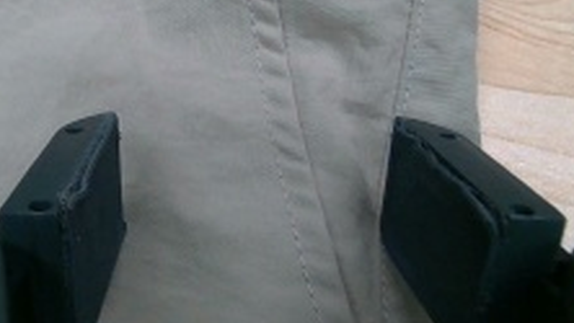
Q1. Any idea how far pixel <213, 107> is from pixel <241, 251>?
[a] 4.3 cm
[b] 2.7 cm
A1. b

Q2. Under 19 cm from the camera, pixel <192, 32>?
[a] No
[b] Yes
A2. b

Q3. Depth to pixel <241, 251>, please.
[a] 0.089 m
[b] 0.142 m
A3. a

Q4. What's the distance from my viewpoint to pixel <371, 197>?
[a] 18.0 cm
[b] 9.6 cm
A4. b

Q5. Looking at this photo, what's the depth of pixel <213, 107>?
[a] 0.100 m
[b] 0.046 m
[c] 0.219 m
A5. a

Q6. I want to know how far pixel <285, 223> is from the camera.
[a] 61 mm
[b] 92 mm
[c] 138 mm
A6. b

